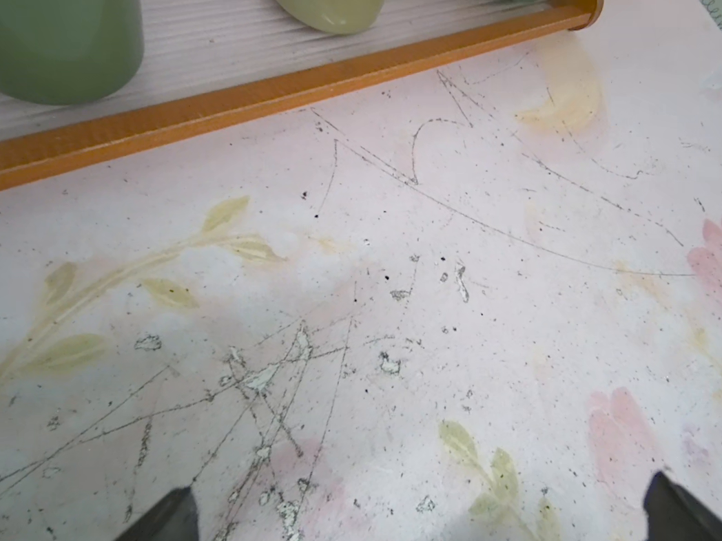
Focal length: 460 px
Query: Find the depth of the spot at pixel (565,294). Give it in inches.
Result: 11.5 inches.
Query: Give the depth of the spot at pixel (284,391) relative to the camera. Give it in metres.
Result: 0.228 metres.
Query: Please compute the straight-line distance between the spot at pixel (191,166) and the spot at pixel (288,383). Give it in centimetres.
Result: 11.9 centimetres.
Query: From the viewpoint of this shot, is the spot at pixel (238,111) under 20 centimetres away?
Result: No.
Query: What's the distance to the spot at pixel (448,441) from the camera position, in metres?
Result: 0.237 metres.
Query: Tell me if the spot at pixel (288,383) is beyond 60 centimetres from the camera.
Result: No.
